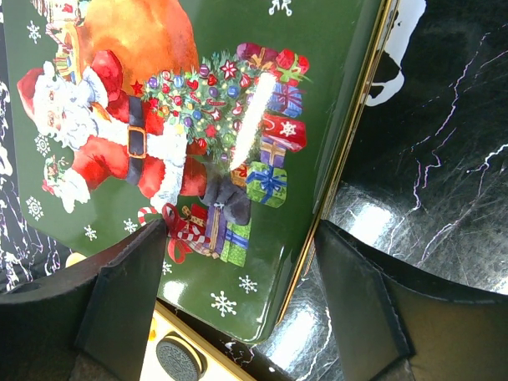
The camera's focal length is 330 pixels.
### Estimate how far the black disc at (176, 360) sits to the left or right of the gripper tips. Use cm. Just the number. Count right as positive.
-5.4

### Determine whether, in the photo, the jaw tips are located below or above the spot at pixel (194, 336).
above

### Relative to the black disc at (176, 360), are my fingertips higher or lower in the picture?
higher

